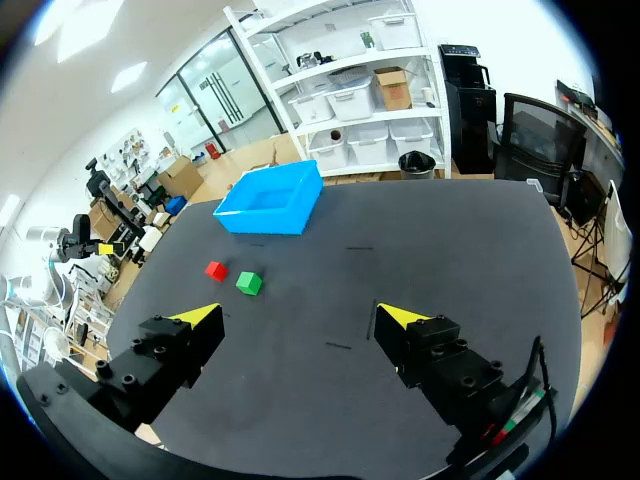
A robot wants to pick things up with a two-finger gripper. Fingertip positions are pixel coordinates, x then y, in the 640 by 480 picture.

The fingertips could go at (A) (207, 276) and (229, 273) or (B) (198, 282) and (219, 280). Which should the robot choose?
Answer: A

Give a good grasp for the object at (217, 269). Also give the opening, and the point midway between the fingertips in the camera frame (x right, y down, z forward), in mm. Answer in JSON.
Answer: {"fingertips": [[211, 282], [226, 263]], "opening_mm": 56, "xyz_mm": [-191, 85, 423]}

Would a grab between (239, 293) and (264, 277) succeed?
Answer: Yes

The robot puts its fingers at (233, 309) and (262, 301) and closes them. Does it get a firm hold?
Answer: No

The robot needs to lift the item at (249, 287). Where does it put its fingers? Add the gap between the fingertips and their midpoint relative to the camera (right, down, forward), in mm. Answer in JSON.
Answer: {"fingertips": [[245, 304], [256, 268]], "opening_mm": 74, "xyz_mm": [-102, 95, 364]}

